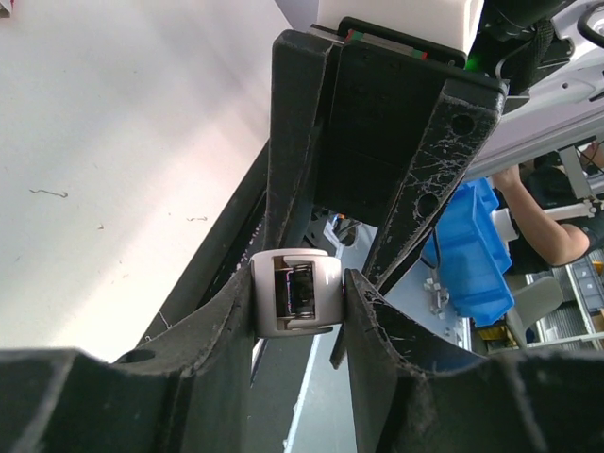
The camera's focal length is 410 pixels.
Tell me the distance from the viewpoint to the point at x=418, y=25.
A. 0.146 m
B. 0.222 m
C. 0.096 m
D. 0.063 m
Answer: A.
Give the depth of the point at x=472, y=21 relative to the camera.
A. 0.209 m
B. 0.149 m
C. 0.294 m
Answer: B.
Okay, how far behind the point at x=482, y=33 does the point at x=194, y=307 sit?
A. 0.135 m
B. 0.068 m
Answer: A.
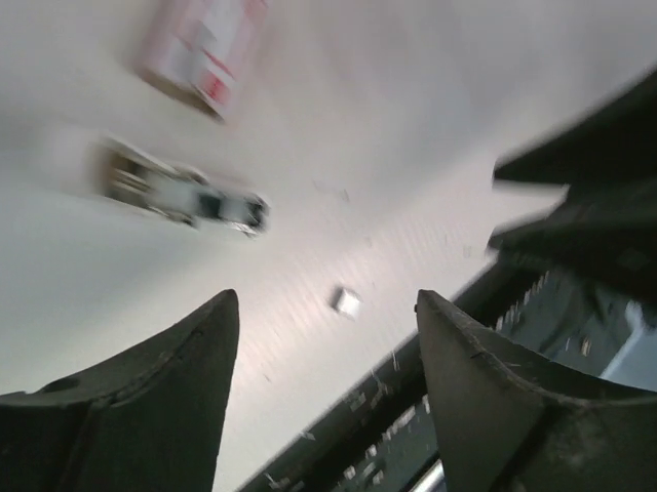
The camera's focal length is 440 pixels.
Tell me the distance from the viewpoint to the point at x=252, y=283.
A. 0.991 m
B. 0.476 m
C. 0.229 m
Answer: C.
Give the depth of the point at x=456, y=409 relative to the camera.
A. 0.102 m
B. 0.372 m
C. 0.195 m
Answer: A.
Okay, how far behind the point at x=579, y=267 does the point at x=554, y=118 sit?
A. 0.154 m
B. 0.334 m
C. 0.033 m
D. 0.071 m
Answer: A.
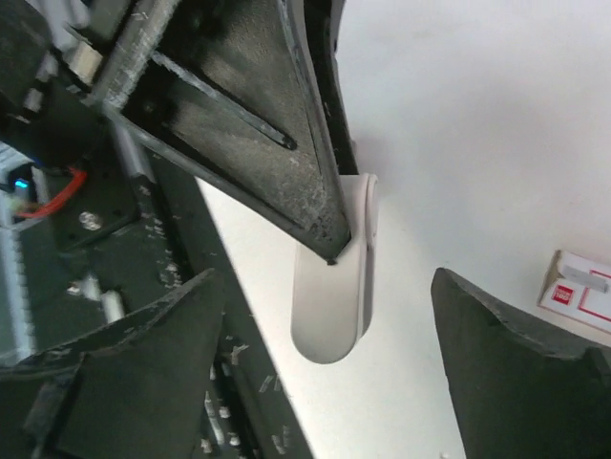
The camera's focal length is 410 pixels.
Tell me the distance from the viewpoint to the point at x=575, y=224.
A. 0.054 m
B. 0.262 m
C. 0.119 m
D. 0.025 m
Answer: B.
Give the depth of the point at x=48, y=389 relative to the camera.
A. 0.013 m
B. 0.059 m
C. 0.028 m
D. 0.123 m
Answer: B.
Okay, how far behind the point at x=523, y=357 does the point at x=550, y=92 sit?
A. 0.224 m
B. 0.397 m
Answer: A.
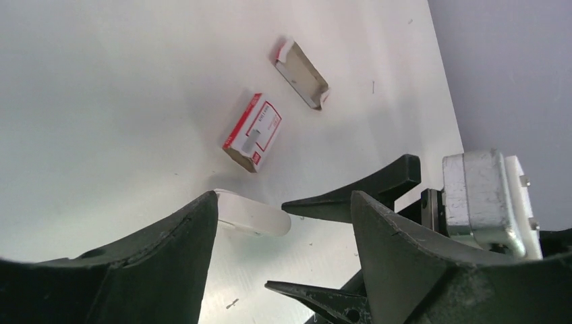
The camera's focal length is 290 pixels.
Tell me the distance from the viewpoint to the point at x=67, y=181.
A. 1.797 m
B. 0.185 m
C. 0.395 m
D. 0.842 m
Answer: B.
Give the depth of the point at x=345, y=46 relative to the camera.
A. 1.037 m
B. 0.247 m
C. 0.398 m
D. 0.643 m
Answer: C.
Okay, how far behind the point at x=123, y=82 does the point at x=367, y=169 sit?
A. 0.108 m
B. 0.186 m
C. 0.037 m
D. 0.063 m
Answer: B.
